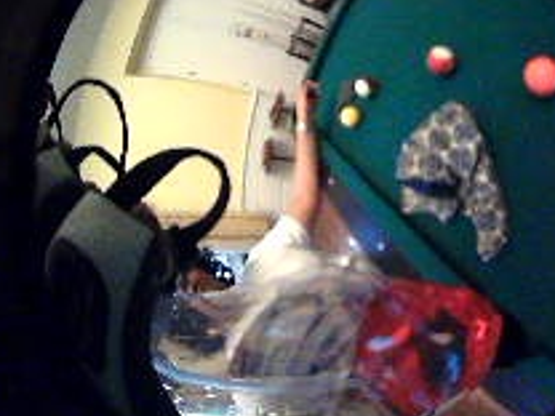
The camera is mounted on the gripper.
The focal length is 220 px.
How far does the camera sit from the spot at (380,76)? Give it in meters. Approx. 0.469 m
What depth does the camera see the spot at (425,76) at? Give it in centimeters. Approx. 32.1 cm
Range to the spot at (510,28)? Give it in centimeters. Approx. 10.9 cm
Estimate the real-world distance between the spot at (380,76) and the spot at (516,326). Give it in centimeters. Approx. 65.9 cm
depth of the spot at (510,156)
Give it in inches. Approx. 6.8 in
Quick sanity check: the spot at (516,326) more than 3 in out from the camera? Yep
